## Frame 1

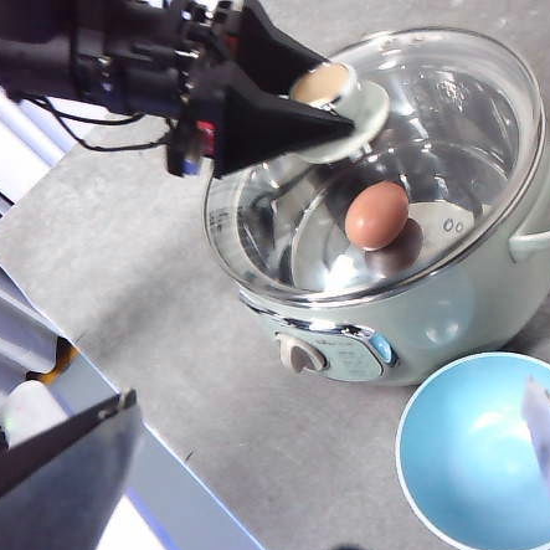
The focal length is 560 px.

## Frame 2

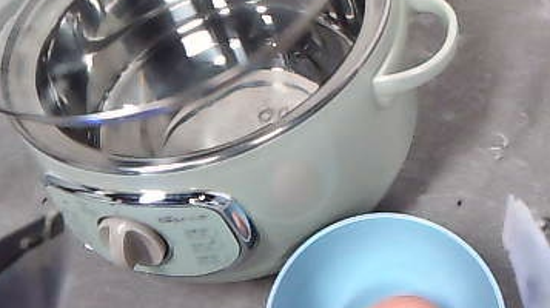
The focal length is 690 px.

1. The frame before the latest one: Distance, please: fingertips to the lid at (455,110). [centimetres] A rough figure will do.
34
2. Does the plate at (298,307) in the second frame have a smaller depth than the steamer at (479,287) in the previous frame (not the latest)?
No.
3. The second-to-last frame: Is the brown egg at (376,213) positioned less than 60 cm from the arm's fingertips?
Yes.
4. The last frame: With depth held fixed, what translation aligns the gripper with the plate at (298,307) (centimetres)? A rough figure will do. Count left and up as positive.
[0, -17]
